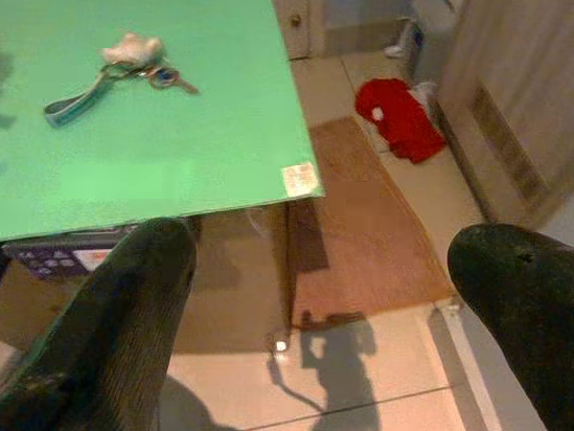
The brown mat seen at (364,236) vs the tiled floor seen at (360,403), which is nearer the lens?

The tiled floor

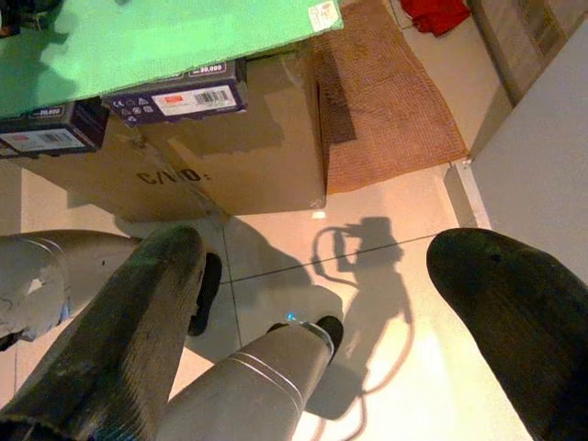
The spot at pixel (37,62) vs the cardboard carton seen at (229,147), which is nearer the lens?

The spot at pixel (37,62)

